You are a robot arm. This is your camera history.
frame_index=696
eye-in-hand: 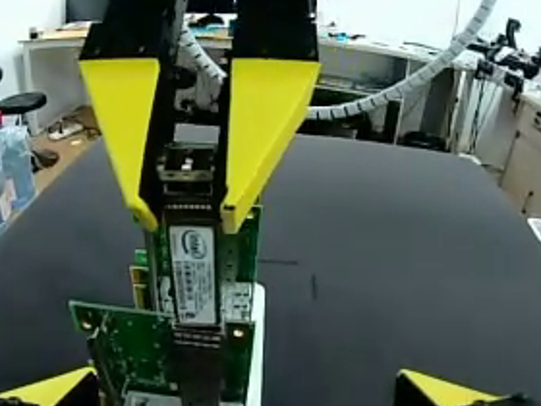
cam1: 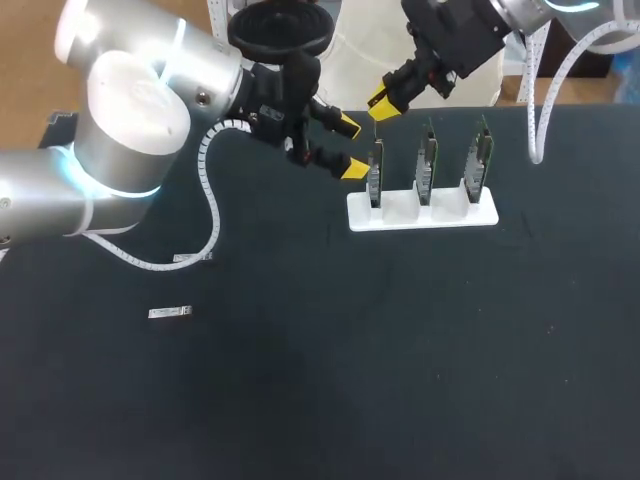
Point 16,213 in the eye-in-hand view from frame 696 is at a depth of 171.4 centimeters.
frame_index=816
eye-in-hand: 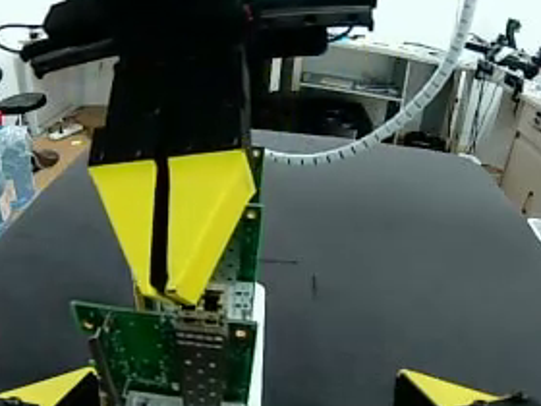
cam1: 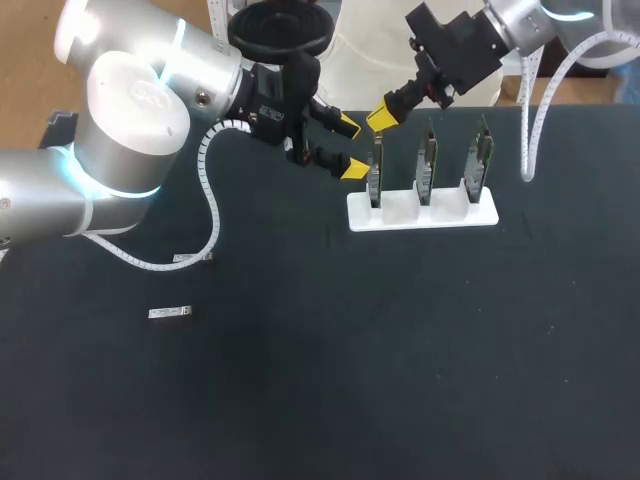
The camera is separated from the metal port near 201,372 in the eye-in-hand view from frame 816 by 13.1 centimeters.
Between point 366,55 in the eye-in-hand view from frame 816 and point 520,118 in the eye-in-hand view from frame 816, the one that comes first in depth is point 520,118 in the eye-in-hand view from frame 816.
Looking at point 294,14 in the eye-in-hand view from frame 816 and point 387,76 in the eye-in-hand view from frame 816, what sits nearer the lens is point 294,14 in the eye-in-hand view from frame 816.
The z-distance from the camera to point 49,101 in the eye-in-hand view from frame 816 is 272.5 centimeters.
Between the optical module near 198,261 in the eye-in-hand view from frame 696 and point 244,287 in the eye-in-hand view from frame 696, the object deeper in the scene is point 244,287 in the eye-in-hand view from frame 696.
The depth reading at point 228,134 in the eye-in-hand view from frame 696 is 9.0 centimeters.
